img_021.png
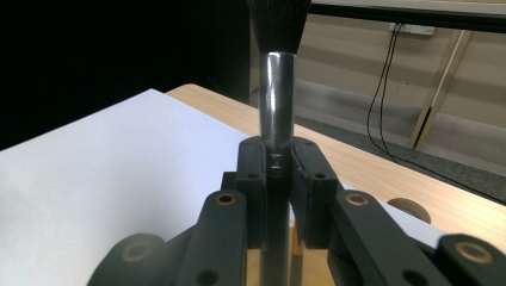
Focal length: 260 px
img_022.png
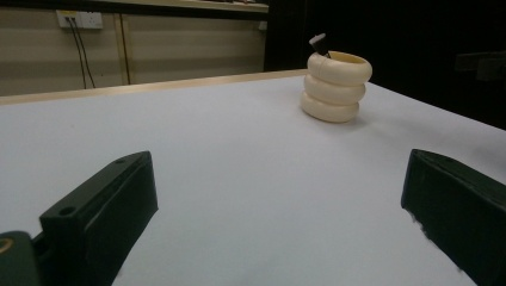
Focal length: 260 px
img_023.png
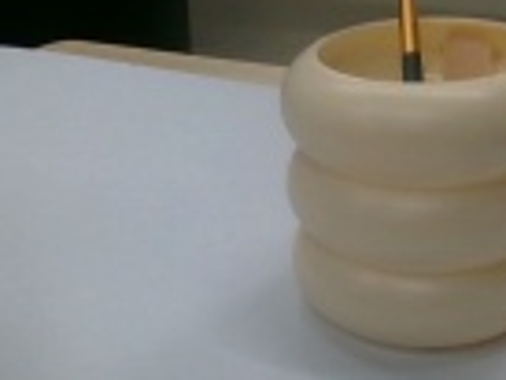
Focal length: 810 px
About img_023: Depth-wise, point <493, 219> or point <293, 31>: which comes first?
Point <493, 219>.

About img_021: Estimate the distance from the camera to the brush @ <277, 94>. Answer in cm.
8.1 centimetres.

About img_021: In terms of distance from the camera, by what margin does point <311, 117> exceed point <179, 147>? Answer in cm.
144.7 centimetres.

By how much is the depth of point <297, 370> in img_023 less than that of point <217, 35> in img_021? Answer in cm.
85.6 centimetres.

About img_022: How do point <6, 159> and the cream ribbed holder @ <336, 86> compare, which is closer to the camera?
Point <6, 159>.

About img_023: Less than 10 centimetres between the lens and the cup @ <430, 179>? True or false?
False.

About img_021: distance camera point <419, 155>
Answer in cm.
143.5 centimetres.

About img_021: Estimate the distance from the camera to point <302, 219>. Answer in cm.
7.8 centimetres.

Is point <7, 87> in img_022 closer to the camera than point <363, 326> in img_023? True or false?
False.

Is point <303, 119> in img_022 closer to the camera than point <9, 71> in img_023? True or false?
True.

